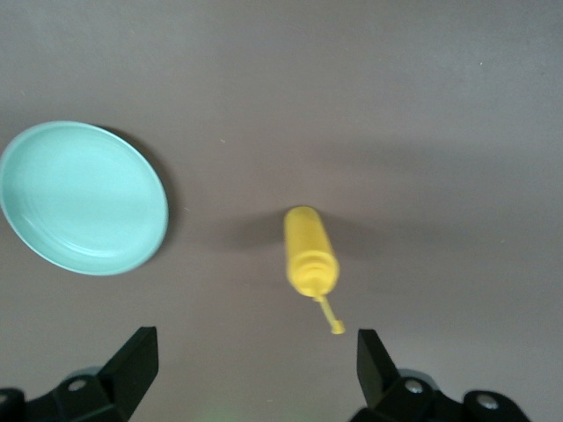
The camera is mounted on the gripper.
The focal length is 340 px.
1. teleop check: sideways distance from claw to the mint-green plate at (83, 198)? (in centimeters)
24.4 cm left, more or less.
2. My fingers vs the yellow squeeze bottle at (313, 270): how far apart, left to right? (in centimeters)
4.0 cm right.
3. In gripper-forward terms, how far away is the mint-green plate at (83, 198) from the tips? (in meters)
About 0.279 m along the axis.
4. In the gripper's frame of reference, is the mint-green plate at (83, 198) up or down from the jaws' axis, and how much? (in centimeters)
Move 4.6 cm up.
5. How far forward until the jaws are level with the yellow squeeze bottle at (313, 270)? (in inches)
Around 5.9 in to go.
